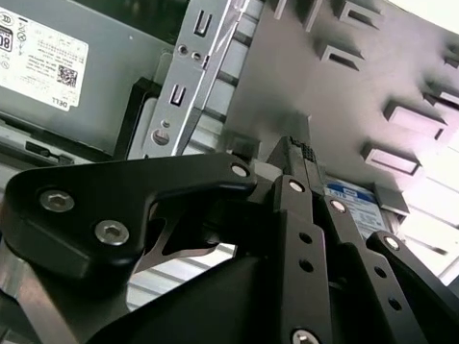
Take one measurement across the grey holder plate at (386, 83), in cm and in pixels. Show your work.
Actual size ≈ 16.9 cm
Opposite edges: (333, 176), (393, 5)
Size in pixels = sqrt((393 - 333)^2 + (176 - 5)^2) = 181 px
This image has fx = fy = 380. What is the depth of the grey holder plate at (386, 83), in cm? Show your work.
Distance = focal length * actual size / size in pixels = 380 * 16.9 / 181 = 35.5 cm
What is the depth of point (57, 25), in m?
0.191
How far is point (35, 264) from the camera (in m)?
0.073
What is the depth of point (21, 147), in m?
0.217
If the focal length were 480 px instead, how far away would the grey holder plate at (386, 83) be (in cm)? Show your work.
Distance = focal length * actual size / size in pixels = 480 * 16.9 / 181 = 44.8 cm
